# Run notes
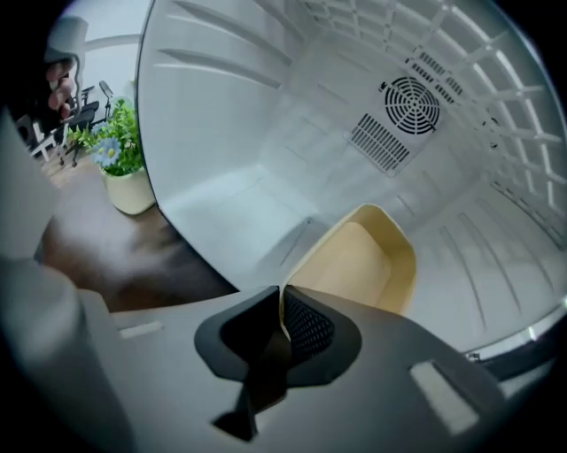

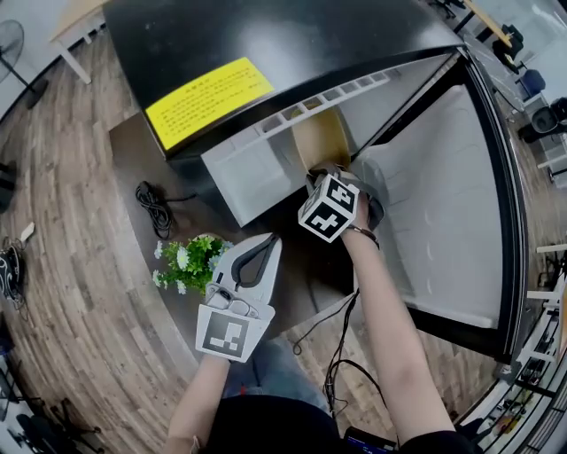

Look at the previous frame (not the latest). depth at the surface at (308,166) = 9.3 inches
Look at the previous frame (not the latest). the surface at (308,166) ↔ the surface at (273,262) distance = 7.1 inches
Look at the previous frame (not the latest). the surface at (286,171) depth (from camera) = 10.3 inches
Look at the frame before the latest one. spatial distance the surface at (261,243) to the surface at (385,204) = 8.6 inches
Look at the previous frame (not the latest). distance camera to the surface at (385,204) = 7.8 inches
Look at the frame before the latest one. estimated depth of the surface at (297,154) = 9.2 inches
